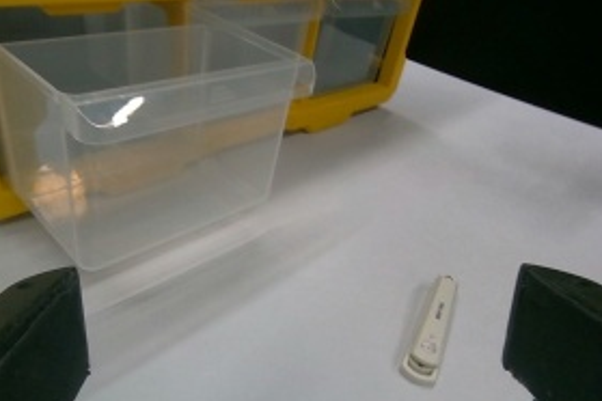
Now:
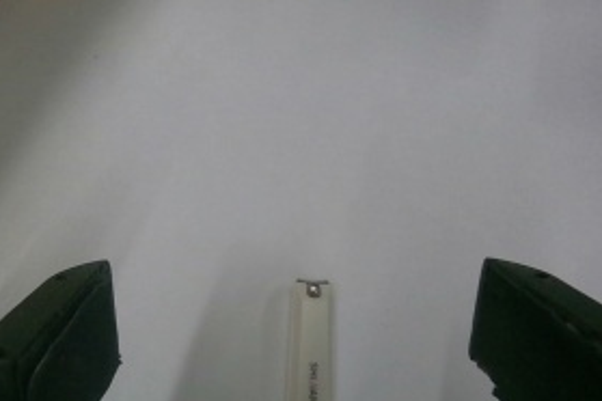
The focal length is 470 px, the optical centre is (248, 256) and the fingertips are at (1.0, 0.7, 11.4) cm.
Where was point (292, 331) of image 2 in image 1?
[431, 292]
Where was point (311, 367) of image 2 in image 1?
[440, 304]
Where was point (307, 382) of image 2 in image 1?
[436, 309]
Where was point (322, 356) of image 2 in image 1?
[447, 302]
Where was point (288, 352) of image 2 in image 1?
[425, 299]
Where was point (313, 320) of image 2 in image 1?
[447, 285]
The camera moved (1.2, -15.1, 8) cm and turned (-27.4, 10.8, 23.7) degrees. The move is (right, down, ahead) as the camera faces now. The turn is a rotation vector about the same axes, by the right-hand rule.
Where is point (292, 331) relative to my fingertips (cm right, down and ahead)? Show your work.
Match in image 1: (431, 292)
Lens distortion: small
Corrected for the turn = (431, 292) rotated by (27.4, -10.8, -23.7) degrees = (301, 0)
Disparity in y = 0 − 331 = -331 px
Pixels from centre = 0 − 256 = -256 px
Depth = (focal length × move down − pixels from centre × move ahead) ÷ disparity = (470 × (-15.1) − (-256) × 8) ÷ (-331) = (-7097 − (-2048)) ÷ (-331) = -5049 ÷ (-331) = 15.3 cm
Right of the camera = (x − centre x) × depth ÷ focal length = (292 − 248) × 15.3 ÷ 470 = 1.4 cm
Down from the camera = (y − centre y) × depth ÷ focal length = (331 − 256) × 15.3 ÷ 470 = 2.4 cm
Offset = (right, down, depth) − fingertips = (1.4, 2.4, 15.3) − (1.0, 0.7, 11.4) = (0.4, 1.7, 3.9) cm
Is that point where the fingertips would close? no
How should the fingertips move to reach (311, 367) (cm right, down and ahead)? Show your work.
Match in image 1: (440, 304)
Lens distortion: small
Corrected for the turn = (440, 304) rotated by (27.4, -10.8, -23.7) degrees = (313, 10)
Disparity in y = 10 − 367 = -357 px
Pixels from centre = 10 − 256 = -246 px
Depth = (focal length × move down − pixels from centre × move ahead) ÷ disparity = (470 × (-15.1) − (-246) × 8) ÷ (-357) = (-7097 − (-1968)) ÷ (-357) = -5129 ÷ (-357) = 14.4 cm
Right of the camera = (x − centre x) × depth ÷ focal length = (311 − 248) × 14.4 ÷ 470 = 1.9 cm
Down from the camera = (y − centre y) × depth ÷ focal length = (367 − 256) × 14.4 ÷ 470 = 3.4 cm
Offset = (right, down, depth) − fingertips = (1.9, 3.4, 14.4) − (1.0, 0.7, 11.4) = (0.9, 2.7, 3.0) cm
Is that point where the fingertips would close? no
